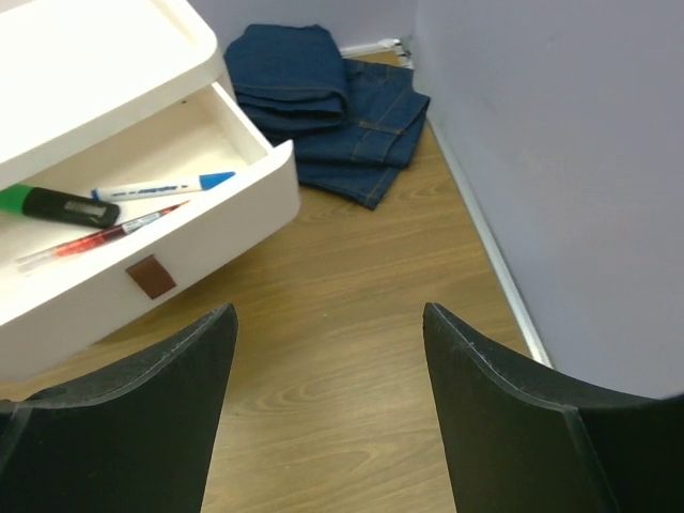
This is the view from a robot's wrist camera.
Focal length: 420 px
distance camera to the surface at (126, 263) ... 27.2 cm
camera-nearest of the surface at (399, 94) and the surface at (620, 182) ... The surface at (620, 182)
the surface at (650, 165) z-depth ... 32.8 cm
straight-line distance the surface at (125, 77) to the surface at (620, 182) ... 41.8 cm
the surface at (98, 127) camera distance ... 29.9 cm
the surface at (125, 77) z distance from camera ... 32.2 cm
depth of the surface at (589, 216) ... 40.6 cm
